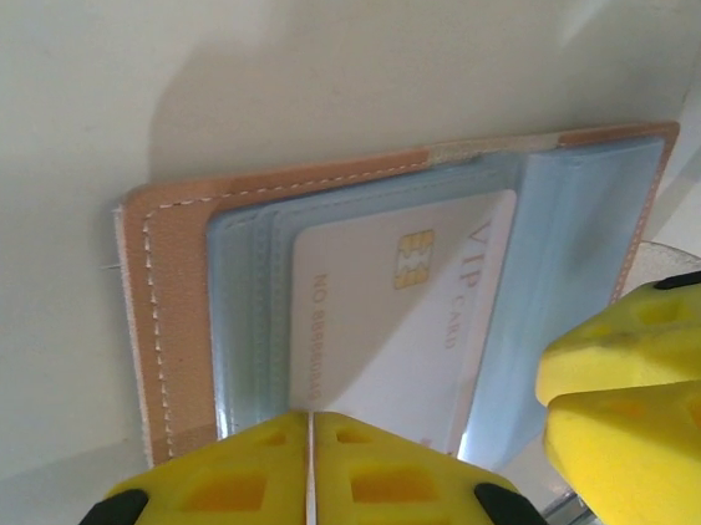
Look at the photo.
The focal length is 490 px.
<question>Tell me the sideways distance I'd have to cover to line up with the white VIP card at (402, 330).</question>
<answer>Right: 1.9 cm.</answer>
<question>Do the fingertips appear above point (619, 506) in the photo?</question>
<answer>Yes.</answer>
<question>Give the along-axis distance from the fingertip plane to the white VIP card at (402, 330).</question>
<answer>1.5 cm.</answer>
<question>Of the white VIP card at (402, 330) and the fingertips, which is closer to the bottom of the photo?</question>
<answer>The fingertips.</answer>
